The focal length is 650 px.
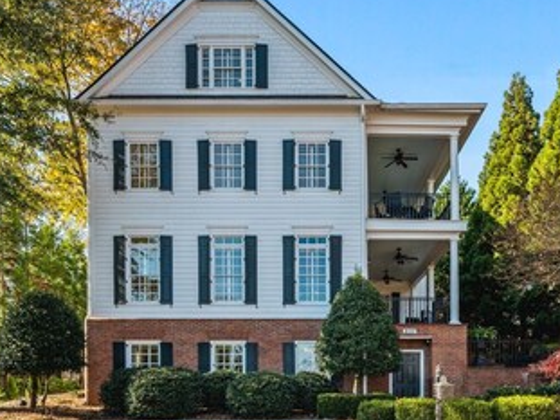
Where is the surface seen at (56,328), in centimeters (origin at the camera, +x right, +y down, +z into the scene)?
(-586, 316, 1733)

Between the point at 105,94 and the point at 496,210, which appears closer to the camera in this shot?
the point at 105,94

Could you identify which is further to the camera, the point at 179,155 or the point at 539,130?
the point at 539,130

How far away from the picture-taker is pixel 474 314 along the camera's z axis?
23603mm

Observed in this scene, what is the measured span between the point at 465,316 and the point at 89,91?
15.3 metres

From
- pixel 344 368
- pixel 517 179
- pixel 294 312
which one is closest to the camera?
pixel 344 368

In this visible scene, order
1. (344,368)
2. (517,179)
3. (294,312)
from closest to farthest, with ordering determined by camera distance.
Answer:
(344,368) → (294,312) → (517,179)

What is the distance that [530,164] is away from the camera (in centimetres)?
3103

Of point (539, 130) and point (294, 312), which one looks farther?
point (539, 130)

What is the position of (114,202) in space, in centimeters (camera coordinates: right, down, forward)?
(-503, -19, 2018)

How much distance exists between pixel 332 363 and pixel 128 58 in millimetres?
11162

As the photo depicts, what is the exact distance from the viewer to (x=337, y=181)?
19809 millimetres

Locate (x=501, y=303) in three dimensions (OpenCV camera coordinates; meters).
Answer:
(8.14, 3.44, 23.13)

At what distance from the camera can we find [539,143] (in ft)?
103

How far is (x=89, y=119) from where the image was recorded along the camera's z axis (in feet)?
66.9

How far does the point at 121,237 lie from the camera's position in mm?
20064

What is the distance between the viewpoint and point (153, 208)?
20077 millimetres

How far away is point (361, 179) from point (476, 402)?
9.50 m

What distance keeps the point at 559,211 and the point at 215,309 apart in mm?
10385

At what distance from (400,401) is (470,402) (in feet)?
4.29

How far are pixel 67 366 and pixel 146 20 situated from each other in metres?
16.6

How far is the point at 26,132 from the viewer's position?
17.2m

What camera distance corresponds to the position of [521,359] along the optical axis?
19.7 m
